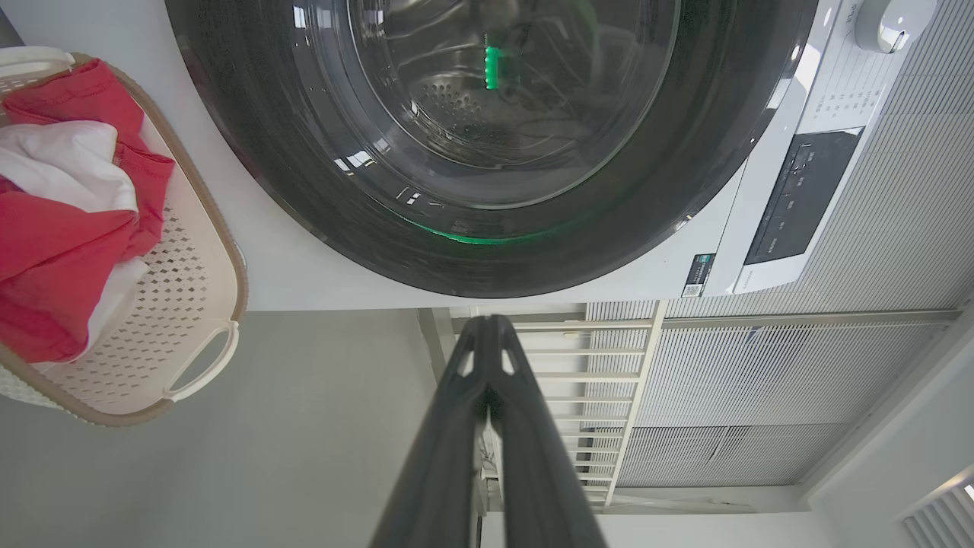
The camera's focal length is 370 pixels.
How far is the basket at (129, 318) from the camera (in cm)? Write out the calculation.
Physical size ~ 27.7 cm
Edges: (88, 420), (192, 164)
Size in pixels = sqrt((192 - 88)**2 + (420 - 164)**2) = 276 px
Depth = focal length * physical size / size in pixels = 370 * 27.7 / 276 = 37.1 cm
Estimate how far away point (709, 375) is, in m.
1.785
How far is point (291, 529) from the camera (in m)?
0.824
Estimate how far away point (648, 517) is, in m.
2.199
